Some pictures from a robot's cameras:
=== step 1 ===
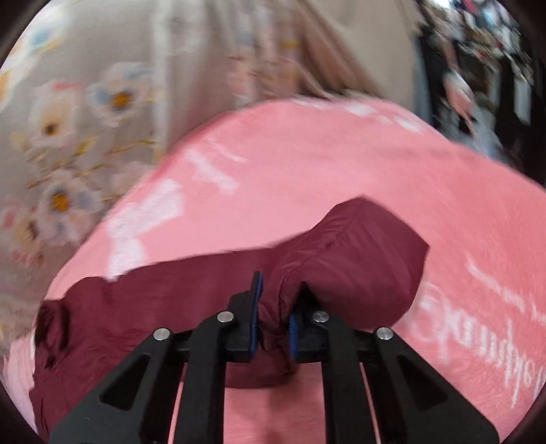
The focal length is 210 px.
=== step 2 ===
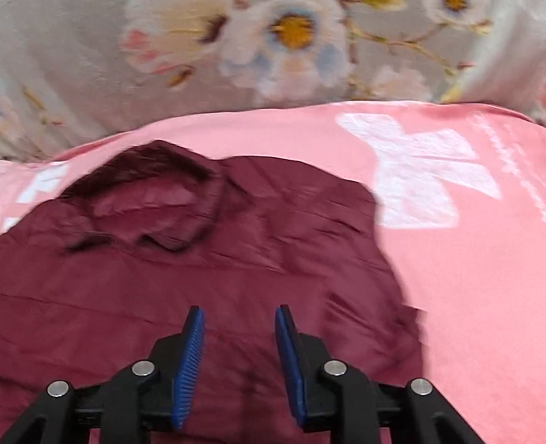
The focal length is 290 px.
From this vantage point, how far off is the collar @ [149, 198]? 13.1 in
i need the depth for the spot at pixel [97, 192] 13.5 in
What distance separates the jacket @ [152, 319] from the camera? 8.2 in
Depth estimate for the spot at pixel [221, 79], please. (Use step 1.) 18.2 in
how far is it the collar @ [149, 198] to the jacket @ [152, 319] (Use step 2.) 6.9 in
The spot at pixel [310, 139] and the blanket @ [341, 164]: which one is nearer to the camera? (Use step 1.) the blanket @ [341, 164]
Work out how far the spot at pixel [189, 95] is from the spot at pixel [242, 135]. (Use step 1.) 7.3 in
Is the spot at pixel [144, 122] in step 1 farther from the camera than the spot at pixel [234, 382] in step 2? yes
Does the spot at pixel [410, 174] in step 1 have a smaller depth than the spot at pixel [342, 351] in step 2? no
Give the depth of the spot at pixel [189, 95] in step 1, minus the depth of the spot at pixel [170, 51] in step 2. 2.6 in
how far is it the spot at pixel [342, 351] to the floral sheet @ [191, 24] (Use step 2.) 17.1 in
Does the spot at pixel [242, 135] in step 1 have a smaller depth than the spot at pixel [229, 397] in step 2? no
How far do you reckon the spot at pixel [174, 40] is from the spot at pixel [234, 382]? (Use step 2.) 17.1 in
